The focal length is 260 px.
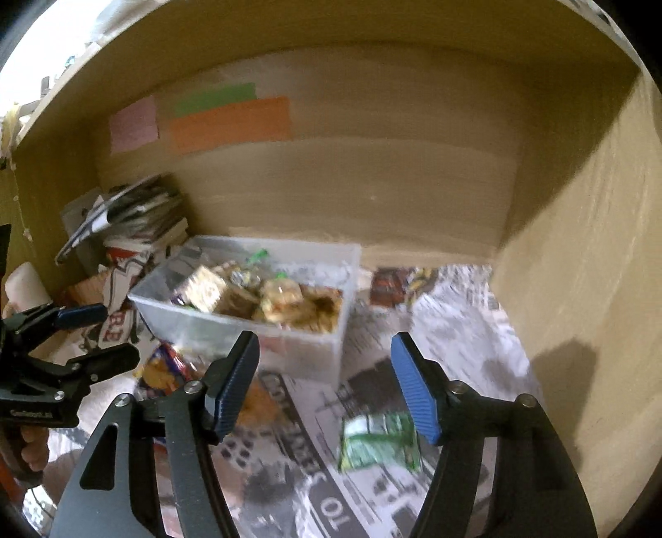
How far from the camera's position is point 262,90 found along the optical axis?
0.265 meters

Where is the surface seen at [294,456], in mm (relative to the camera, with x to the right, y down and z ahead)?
(-25, 152, 173)

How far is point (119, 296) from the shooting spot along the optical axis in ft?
0.999

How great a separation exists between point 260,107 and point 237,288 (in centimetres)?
24.0

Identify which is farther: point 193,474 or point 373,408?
point 373,408

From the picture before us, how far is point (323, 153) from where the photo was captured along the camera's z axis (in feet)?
1.016

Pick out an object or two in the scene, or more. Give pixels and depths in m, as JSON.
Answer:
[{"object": "green packet", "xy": [379, 441], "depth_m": 0.163}]

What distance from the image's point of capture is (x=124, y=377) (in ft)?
0.722

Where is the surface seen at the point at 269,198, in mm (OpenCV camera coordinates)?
(-82, -112, 360)

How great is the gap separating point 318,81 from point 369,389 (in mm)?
356

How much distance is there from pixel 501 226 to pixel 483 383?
0.228m

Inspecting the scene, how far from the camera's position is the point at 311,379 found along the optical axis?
239 mm

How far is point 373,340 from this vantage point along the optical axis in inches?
11.01

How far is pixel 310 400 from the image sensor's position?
222 millimetres

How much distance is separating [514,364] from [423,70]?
0.370 meters

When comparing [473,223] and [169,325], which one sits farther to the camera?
[473,223]

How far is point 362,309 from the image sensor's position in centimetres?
33.1

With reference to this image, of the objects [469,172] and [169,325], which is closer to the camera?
[169,325]
